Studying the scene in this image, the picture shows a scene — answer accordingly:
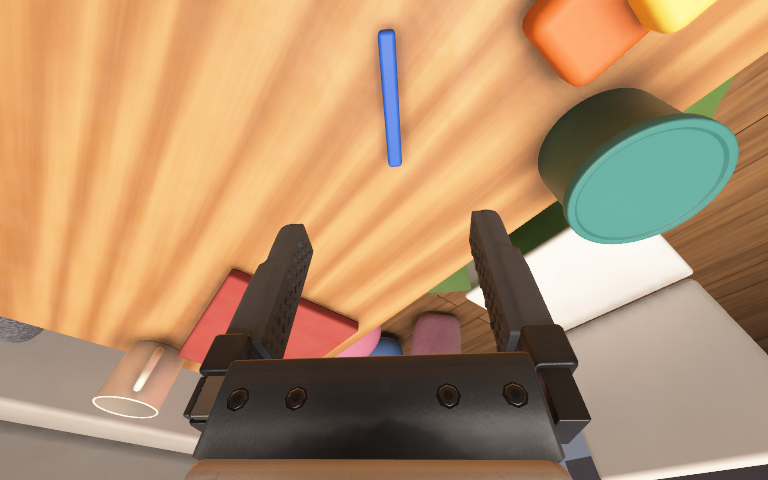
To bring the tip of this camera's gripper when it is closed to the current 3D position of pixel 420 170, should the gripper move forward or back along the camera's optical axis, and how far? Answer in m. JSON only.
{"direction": "forward", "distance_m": 0.150}

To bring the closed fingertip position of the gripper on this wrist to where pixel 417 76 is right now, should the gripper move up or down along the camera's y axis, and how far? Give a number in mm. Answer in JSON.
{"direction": "up", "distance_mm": 119}

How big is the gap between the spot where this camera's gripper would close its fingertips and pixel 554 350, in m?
0.08

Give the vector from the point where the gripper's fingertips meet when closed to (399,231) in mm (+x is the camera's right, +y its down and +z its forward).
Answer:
(15, -6, 200)

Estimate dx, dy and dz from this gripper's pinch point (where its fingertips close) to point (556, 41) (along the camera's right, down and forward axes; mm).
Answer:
(102, -116, 52)

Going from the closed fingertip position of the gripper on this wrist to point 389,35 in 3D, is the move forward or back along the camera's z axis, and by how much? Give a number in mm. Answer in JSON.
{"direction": "forward", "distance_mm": 71}

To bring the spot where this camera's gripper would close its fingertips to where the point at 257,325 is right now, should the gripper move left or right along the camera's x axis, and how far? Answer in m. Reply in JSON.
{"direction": "left", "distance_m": 0.040}

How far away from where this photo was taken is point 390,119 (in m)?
0.24

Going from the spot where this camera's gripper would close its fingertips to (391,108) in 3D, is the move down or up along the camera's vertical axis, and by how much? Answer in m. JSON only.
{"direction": "up", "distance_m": 0.097}

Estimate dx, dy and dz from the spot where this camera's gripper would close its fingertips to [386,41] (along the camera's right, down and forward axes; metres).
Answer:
(0.000, -0.129, 0.073)

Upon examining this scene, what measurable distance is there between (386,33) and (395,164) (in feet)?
0.31

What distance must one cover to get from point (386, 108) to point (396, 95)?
0.01m

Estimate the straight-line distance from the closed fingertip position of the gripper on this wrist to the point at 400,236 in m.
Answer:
0.21

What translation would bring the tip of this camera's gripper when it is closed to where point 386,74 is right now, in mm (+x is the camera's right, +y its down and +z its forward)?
(0, -115, 86)

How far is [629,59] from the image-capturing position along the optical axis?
0.22m

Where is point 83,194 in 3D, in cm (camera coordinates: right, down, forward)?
(-30.5, -4.6, 30.8)

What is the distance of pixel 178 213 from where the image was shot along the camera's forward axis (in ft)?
1.05

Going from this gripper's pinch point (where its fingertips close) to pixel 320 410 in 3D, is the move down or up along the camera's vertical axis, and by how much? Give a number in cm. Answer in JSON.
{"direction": "down", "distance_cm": 3.8}

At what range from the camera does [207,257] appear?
1.199ft
